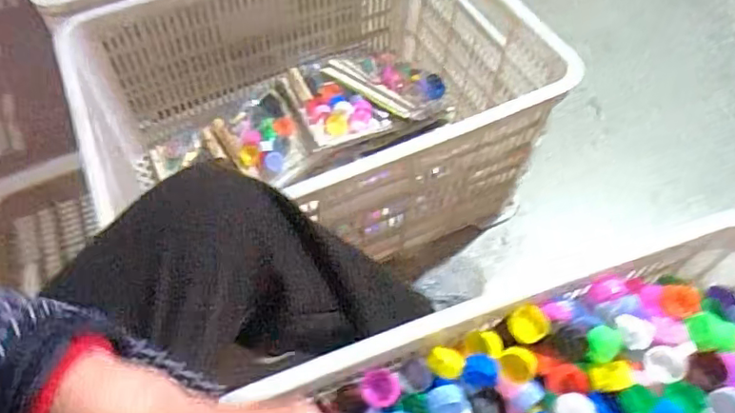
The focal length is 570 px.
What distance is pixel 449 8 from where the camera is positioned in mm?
903

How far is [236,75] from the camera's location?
92.6 centimetres

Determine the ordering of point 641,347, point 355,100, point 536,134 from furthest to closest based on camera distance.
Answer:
point 355,100 → point 536,134 → point 641,347

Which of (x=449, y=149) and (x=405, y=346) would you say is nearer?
(x=405, y=346)

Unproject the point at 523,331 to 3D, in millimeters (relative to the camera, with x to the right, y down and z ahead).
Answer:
(144, 116, 573)

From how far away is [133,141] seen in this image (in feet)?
3.082

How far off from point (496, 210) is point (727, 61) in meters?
0.603

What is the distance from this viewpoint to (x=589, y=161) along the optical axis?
3.304 ft

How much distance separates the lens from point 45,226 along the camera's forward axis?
941 mm

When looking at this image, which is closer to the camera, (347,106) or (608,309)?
(608,309)

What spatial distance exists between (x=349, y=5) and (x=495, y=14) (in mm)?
273

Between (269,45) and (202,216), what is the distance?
527 mm

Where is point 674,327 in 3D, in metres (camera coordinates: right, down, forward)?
(0.286, 0.112, 0.588)

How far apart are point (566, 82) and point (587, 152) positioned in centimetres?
35.6

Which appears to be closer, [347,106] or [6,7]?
[347,106]

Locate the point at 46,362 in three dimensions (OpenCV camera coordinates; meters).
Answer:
(-0.163, 0.078, 0.279)

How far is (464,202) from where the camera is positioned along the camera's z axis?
0.851 m

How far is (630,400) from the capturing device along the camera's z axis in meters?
0.541

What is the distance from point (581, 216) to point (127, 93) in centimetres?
76.2

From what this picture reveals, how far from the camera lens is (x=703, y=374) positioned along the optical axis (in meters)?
0.569

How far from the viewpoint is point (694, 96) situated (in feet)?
3.660

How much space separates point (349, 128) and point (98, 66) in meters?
0.404

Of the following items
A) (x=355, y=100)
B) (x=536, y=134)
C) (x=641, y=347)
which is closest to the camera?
(x=641, y=347)
